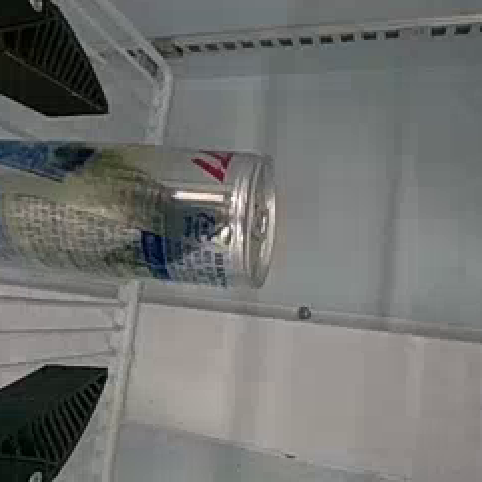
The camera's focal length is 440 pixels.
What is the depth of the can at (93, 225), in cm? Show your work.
Physical span: about 4.7 cm
Opposite edges: (91, 271), (99, 143)
Span in pixels = sqrt((99 - 91)^2 + (271 - 143)^2) = 128 px
Depth = focal length * physical span / span in pixels = 440 * 4.7 / 128 = 16.2 cm
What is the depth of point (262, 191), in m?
0.16
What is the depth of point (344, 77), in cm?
31.9
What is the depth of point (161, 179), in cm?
15.1
